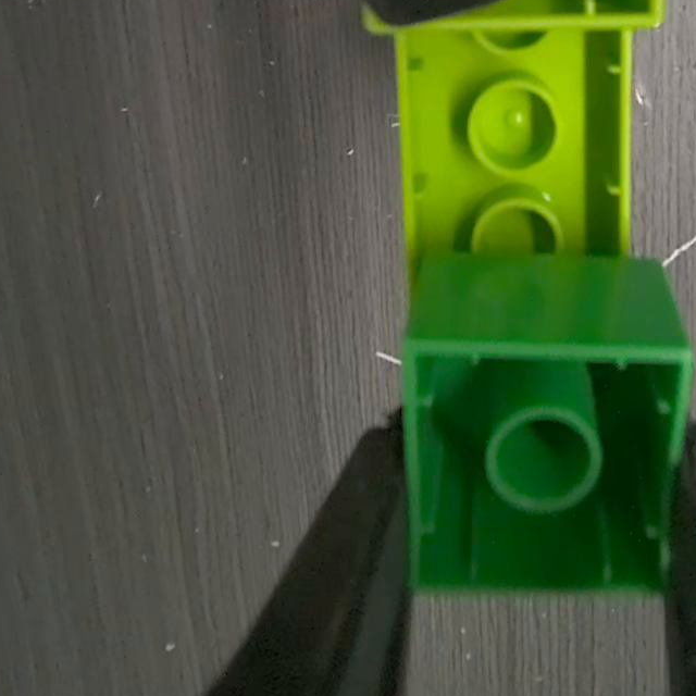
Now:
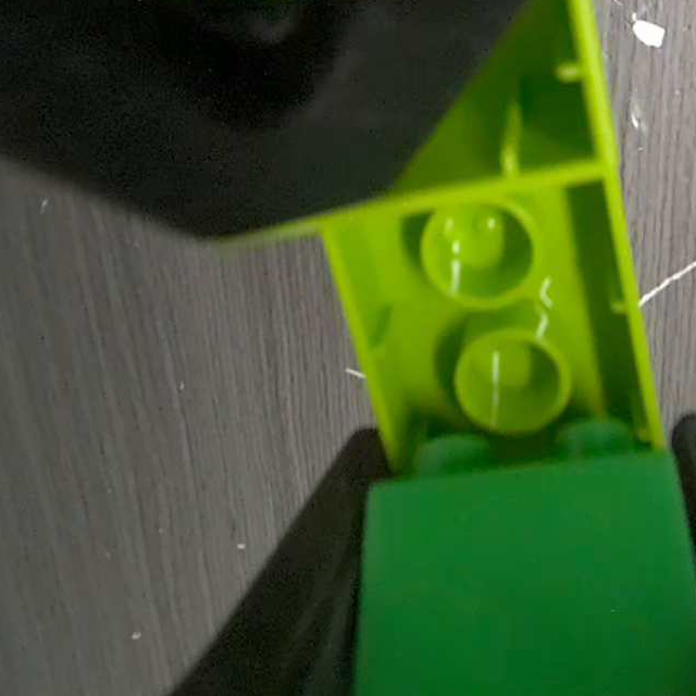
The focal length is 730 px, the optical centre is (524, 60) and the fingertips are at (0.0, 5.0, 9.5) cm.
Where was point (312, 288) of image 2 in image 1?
[345, 271]
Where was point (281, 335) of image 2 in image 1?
[315, 321]
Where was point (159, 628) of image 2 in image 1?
[193, 636]
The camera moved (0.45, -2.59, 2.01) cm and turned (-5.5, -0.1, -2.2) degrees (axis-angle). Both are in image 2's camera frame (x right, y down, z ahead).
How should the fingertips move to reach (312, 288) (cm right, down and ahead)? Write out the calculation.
Match in image 1: (345, 271)
Lens distortion: small
With the camera's turn undone = (345, 271) rotated by (5.5, 0.1, 2.2) degrees = (344, 190)
Parallax in y = 190 − 288 = -98 px
Pixels from centre = 190 − 60 = 130 px
Depth = (focal length × move down − pixels from centre × move ahead) ÷ parallax = (730 × (-2.59) − 130 × 2.01) ÷ (-98) = (-1890.7 − 261.3) ÷ (-98) = -2152 ÷ (-98) = 22.0 cm
Right of the camera ≈ -6.4 cm
Down from the camera ≈ 6.4 cm
Offset = (right, down, depth) − fingertips = (-6.4, 6.4, 22.0) − (0.0, 5.0, 9.5) = (-6.4, 1.4, 12.5) cm
Is that point where the fingertips would close? no
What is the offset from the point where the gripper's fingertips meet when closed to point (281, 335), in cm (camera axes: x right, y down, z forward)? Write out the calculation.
Match in image 1: (315, 321)
Lens distortion: small
With the camera's turn undone = (315, 321) rotated by (5.5, 0.1, 2.2) degrees = (314, 236)
Parallax in y = 236 − 335 = -99 px
Pixels from centre = 236 − 60 = 176 px
Depth = (focal length × move down − pixels from centre × move ahead) ÷ parallax = (730 × (-2.59) − 176 × 2.01) ÷ (-99) = (-1890.7 − 353.76) ÷ (-99) = -2244.46 ÷ (-99) = 22.7 cm
Right of the camera ≈ -7.6 cm
Down from the camera ≈ 8.0 cm
Offset = (right, down, depth) − fingertips = (-7.6, 8.0, 22.7) − (0.0, 5.0, 9.5) = (-7.6, 3.0, 13.2) cm
Is that point where the fingertips would close? no
